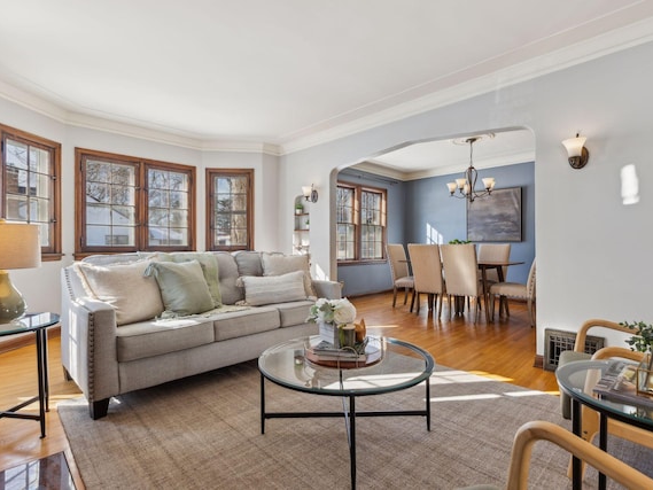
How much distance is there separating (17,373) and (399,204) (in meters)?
6.78

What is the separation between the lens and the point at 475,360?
10.6 feet

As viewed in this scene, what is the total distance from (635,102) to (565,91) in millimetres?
487

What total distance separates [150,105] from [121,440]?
3.56 m

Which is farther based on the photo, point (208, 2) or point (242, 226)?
point (242, 226)

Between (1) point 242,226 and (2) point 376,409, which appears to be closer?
(2) point 376,409

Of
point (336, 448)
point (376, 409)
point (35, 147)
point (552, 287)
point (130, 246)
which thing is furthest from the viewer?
point (130, 246)

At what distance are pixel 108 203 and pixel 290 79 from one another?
295 centimetres

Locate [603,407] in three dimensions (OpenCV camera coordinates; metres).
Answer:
(0.83, 0.49, 1.08)

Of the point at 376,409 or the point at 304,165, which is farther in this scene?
the point at 304,165

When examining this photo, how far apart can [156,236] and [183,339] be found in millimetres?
3105

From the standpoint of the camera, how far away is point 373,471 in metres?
1.66

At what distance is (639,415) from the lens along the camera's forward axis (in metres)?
1.01

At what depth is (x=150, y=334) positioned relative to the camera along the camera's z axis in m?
2.35

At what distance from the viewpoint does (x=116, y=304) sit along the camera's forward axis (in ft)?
8.30

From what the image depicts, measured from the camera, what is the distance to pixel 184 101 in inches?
160

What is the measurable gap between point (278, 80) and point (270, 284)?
198cm

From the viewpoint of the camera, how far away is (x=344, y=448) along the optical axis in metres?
1.85

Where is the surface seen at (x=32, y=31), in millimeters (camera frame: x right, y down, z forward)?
(-2189, -1592, 2724)

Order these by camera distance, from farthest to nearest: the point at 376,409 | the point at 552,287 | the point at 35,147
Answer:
the point at 35,147 → the point at 552,287 → the point at 376,409

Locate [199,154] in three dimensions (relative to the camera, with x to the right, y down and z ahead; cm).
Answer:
(-194, -138, 555)

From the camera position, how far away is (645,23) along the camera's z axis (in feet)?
8.32

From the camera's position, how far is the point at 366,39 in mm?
2818
